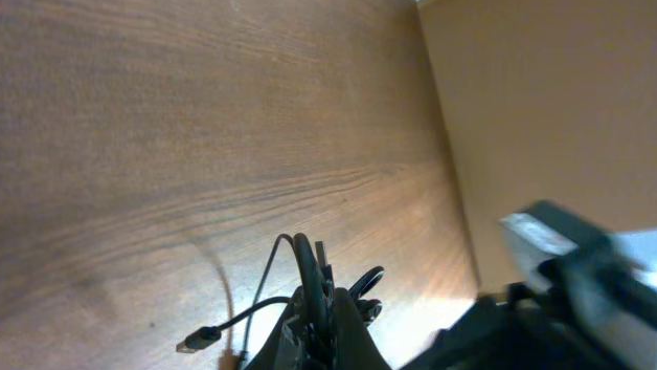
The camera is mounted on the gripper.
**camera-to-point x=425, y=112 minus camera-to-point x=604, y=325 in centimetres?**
66.1 cm farther.

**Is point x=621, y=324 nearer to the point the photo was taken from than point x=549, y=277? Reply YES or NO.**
YES.

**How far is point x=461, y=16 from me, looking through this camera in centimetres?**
About 87.5 cm from the camera.

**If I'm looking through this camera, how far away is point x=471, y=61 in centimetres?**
That's 87.3 cm.

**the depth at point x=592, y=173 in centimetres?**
Somewhere near 75.3 cm.

